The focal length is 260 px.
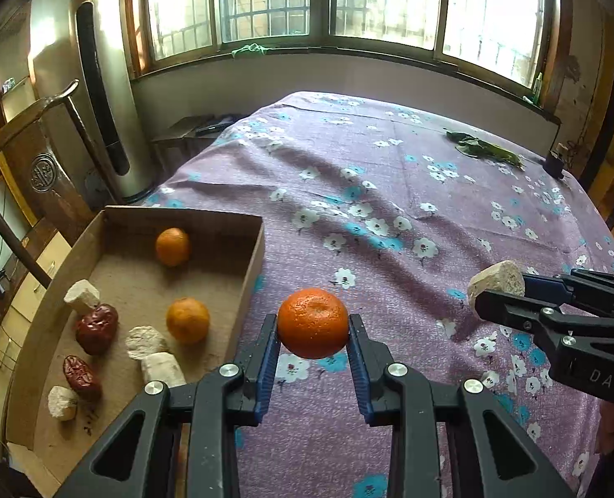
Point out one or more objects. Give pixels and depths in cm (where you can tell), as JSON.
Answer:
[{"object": "cardboard box", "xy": [250, 265]}, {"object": "tall silver appliance", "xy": [103, 100]}, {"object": "wooden chair", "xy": [32, 112]}, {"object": "orange mandarin", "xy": [313, 322], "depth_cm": 10.4}]

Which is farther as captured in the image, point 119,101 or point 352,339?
point 119,101

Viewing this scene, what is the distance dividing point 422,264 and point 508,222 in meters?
0.187

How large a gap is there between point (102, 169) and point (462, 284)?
215.6 cm

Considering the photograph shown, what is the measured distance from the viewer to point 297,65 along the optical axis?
1070 millimetres

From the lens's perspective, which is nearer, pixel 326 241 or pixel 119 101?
pixel 326 241

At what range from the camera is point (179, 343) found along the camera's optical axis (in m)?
0.169

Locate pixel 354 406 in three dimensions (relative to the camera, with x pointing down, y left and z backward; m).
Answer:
(0.109, -0.032, -0.150)

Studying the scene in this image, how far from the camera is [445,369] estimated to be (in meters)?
0.155

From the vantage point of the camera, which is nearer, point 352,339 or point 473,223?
point 352,339

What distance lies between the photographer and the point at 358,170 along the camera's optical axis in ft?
1.135

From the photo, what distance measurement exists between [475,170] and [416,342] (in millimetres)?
363

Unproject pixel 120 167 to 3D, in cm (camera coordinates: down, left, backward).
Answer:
(-58.4, 131.7, -137.9)

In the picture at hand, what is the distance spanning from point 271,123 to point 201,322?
1.383 ft

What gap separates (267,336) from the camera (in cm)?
10.0

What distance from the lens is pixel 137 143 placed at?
56.09 inches

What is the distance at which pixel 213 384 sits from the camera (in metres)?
0.070

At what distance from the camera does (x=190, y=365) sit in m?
0.159
